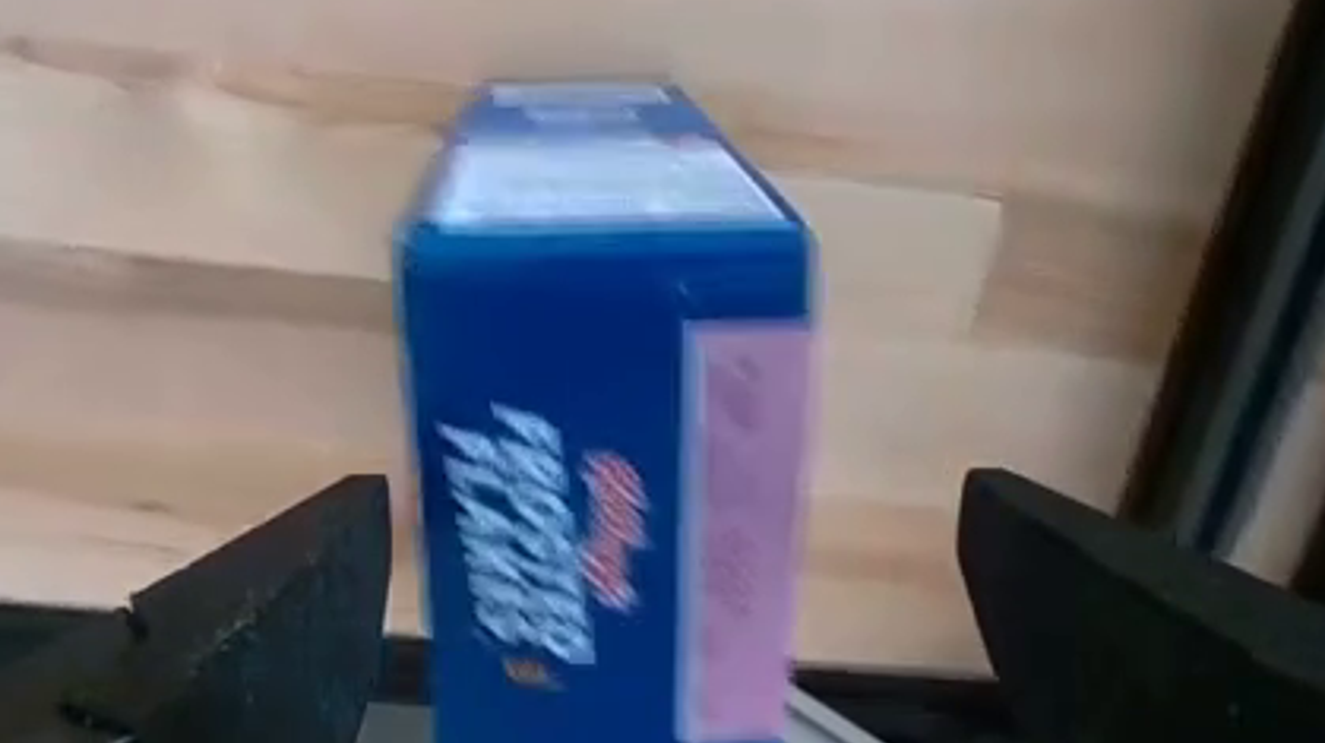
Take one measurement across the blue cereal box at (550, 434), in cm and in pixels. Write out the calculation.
True span ~ 4.3 cm
Endpoints: (409, 434), (804, 434)
Span in the image = 804 - 409 = 395 px
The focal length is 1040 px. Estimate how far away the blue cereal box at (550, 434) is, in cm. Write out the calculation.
Distance = focal length * true span / span in the image = 1040 * 4.3 / 395 = 11.3 cm
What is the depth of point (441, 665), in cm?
12.0
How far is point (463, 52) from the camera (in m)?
0.215
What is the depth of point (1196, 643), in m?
0.071
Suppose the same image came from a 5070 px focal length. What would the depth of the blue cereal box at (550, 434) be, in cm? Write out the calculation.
Distance = focal length * true span / span in the image = 5070 * 4.3 / 395 = 55.2 cm
